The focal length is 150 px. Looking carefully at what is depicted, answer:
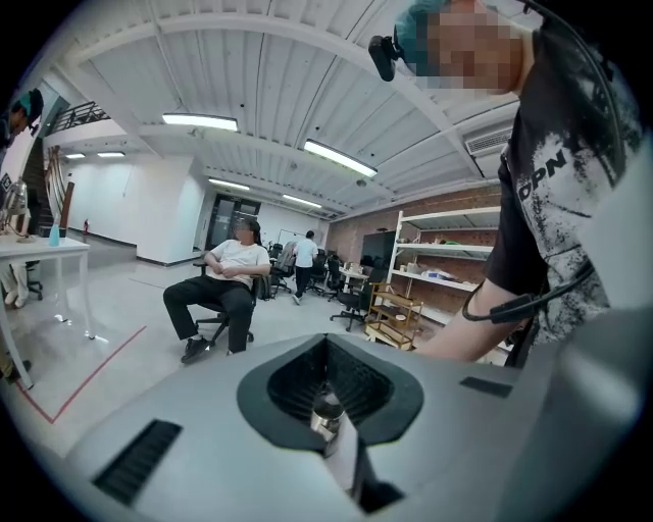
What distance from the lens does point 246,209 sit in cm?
512.4

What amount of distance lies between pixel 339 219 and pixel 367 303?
3.94 meters

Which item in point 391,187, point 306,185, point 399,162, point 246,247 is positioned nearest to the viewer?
point 246,247

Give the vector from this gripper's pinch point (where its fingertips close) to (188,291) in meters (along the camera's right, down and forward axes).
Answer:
(-1.106, 0.198, 0.877)

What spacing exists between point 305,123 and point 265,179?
9.052 feet

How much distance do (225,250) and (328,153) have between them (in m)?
1.89

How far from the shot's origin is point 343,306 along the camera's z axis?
3.36 m

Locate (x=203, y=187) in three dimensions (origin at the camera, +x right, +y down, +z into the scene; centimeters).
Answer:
(-377.6, -227.3, 380.0)

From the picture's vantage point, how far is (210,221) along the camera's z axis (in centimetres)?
477.8

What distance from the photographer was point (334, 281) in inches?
138.82

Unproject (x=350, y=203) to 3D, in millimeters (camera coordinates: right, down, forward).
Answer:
(831, -1853, 4832)

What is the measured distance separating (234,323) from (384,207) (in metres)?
3.84

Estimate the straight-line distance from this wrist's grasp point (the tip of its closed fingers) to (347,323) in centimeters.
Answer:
257.9

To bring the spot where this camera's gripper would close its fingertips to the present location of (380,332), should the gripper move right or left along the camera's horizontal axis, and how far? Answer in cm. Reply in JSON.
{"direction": "right", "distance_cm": 75.5}

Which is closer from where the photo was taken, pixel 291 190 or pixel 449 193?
pixel 449 193

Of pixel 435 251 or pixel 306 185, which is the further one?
pixel 306 185

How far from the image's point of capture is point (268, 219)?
5430 millimetres

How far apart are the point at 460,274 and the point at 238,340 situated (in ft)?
9.16

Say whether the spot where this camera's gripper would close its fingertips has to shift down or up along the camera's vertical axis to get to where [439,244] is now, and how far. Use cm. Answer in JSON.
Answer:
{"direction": "up", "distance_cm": 26.5}

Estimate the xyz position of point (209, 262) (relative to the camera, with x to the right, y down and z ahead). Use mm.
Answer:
(-1109, 25, 1283)

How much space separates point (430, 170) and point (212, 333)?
3.99 metres

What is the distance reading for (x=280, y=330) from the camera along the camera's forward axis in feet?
5.93

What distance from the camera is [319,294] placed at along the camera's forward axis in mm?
4011

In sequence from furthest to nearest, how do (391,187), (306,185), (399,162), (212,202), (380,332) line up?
(212,202), (306,185), (391,187), (399,162), (380,332)

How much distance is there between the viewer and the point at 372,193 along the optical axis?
376.5cm

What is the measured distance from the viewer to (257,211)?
5.27 metres

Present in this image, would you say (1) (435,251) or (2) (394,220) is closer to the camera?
(1) (435,251)
